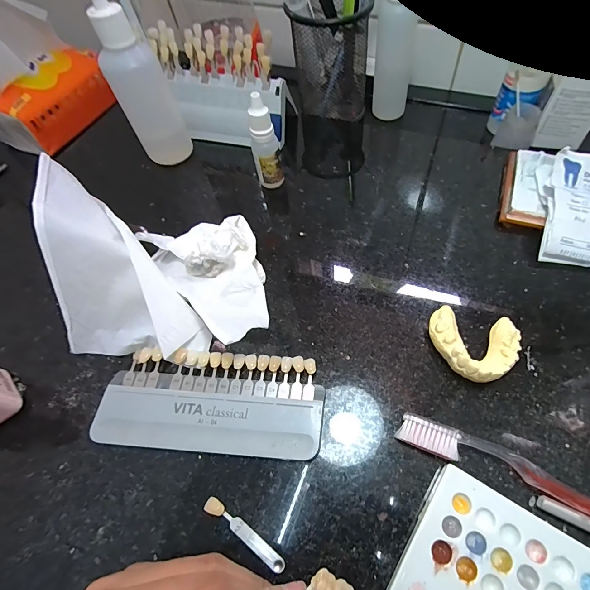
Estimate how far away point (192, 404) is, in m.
0.208
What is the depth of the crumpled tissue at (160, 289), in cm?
22.6
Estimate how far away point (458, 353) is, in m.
0.212
